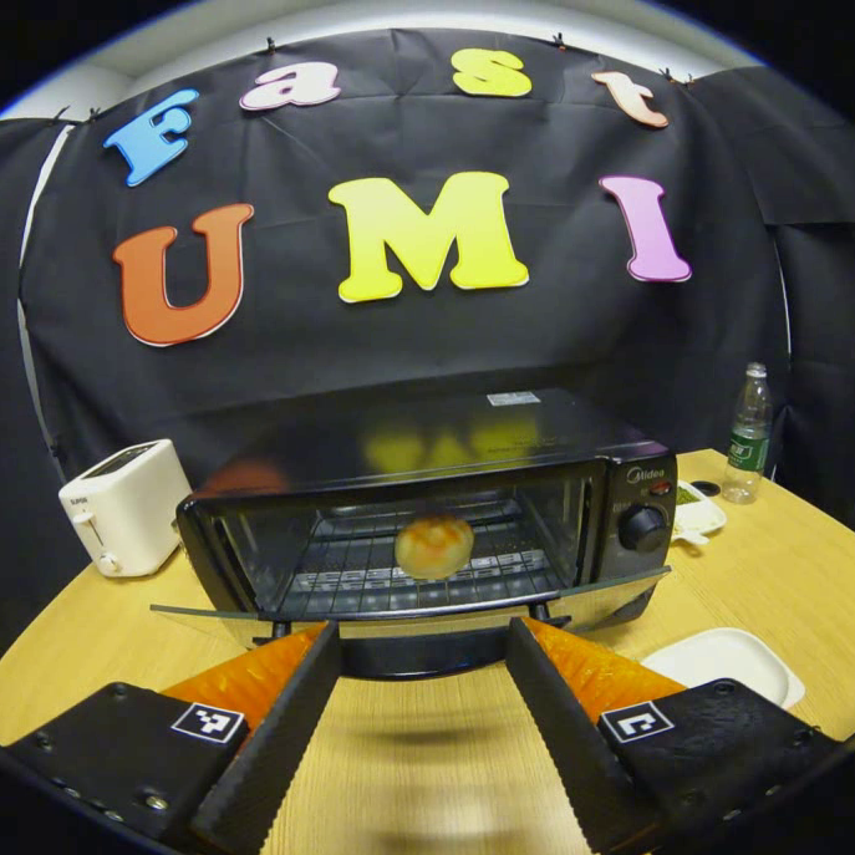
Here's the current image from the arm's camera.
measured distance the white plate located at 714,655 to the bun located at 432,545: 0.264 meters.
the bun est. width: 0.063 meters.
